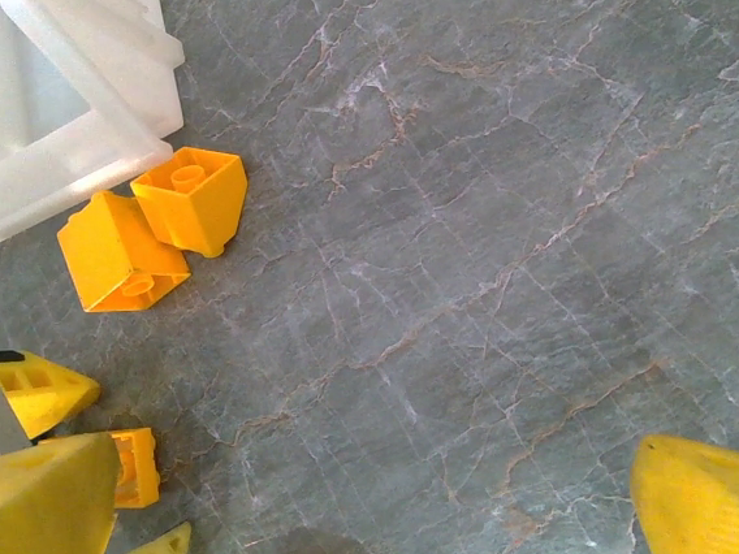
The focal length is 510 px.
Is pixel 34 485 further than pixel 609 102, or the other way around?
pixel 609 102

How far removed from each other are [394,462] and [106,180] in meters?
0.159

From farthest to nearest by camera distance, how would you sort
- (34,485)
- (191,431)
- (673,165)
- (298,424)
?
1. (191,431)
2. (298,424)
3. (673,165)
4. (34,485)

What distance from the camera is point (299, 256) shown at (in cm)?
20.2

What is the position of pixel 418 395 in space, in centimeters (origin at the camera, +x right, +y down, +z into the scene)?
(1.7, 4.2, 18.0)

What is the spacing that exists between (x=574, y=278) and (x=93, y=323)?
8.70 inches

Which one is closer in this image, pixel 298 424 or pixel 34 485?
pixel 34 485

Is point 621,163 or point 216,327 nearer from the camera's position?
point 621,163

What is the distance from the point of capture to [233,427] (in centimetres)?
21.3

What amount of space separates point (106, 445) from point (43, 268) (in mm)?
219

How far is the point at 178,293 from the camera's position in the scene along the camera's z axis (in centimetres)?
22.8

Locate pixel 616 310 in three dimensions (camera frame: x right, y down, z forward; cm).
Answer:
(7.6, 1.0, 15.5)

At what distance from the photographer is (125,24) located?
197mm

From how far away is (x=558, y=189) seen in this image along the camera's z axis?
163 millimetres

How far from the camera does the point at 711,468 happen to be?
7.5 centimetres

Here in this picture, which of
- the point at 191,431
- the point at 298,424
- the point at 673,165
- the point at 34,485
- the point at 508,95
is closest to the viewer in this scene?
the point at 34,485

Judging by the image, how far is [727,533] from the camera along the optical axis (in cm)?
7.0

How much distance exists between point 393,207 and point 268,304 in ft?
0.215

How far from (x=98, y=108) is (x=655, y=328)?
20.2 centimetres

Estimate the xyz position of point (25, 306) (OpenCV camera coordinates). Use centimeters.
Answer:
(-18.4, 1.6, 27.2)

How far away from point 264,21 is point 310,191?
0.078 meters

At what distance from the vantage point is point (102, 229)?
0.671 ft

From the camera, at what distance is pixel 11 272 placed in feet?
0.912
